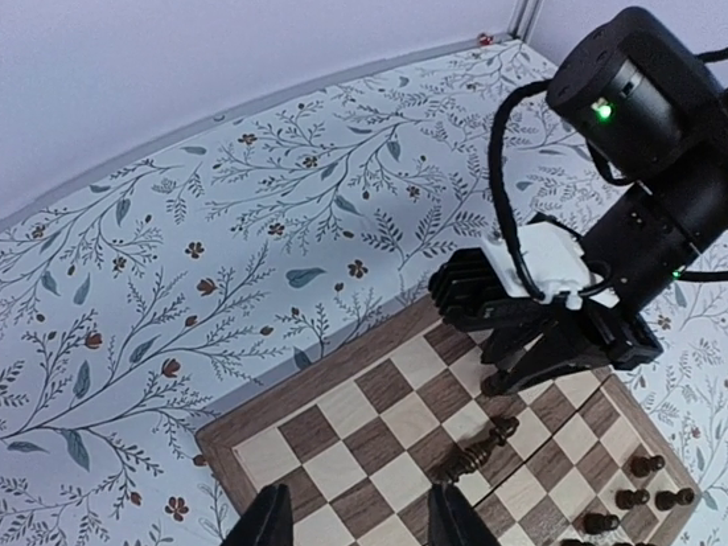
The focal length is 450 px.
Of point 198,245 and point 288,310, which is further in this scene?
point 198,245

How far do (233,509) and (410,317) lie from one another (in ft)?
0.615

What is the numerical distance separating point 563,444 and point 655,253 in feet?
0.526

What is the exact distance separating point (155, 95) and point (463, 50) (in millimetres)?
433

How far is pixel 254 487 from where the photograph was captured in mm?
256

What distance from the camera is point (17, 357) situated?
297 millimetres

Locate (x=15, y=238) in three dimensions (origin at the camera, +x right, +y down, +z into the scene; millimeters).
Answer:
(-346, -35, 355)

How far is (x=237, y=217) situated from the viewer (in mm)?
394

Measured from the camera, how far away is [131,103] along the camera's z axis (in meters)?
0.406

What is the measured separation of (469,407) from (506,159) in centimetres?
29.6

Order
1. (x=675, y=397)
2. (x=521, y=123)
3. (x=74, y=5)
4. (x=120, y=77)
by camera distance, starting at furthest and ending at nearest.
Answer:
(x=521, y=123) > (x=120, y=77) > (x=675, y=397) > (x=74, y=5)

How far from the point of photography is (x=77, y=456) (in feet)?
0.876

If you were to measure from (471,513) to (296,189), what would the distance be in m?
0.374

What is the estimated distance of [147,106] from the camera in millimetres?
420

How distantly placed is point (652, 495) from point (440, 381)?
19.7 centimetres

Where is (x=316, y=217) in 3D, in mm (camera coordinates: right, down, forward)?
(-43, -50, 404)

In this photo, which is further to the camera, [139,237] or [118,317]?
[139,237]

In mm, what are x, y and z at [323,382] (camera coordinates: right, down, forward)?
(-28, 74, 299)

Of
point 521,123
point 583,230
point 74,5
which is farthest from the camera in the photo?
point 521,123

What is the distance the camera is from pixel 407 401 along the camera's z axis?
29.8cm

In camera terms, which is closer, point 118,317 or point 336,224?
point 118,317

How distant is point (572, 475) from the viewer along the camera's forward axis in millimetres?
277

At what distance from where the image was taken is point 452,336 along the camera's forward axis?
0.327 m
